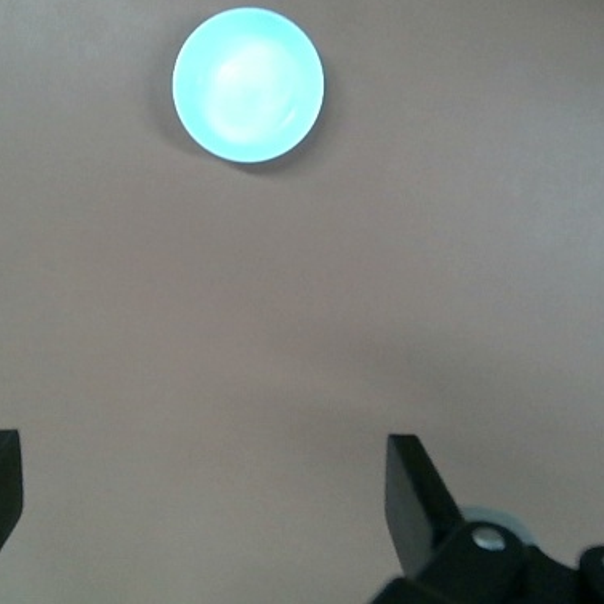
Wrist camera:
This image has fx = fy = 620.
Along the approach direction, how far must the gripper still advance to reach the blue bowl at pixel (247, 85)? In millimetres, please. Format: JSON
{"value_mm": 384}
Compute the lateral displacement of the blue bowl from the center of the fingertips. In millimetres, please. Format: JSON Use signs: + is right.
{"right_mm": 12}
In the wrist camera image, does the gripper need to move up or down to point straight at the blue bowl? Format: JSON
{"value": "up"}
